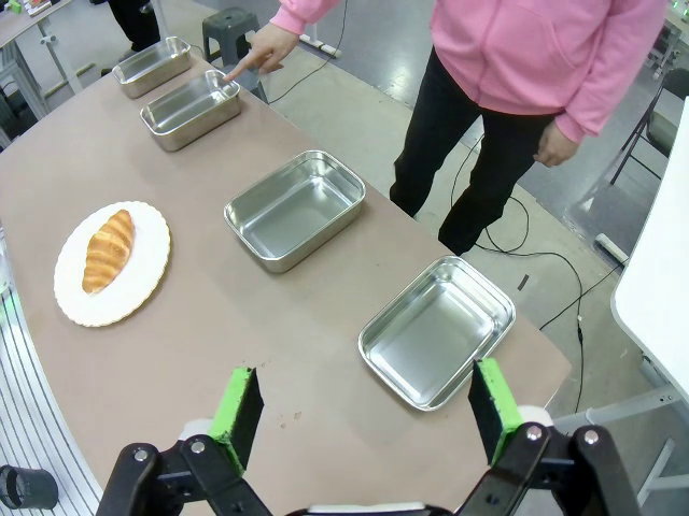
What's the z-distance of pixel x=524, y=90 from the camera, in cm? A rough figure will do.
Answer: 64 cm.
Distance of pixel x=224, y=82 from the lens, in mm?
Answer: 699 mm.
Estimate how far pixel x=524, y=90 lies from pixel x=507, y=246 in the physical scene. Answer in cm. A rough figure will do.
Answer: 111 cm.
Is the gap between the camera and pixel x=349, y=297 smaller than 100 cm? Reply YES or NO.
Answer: YES.
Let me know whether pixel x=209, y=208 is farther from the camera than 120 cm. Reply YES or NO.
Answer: NO.
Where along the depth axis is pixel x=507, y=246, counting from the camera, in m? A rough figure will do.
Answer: 1.65 m.
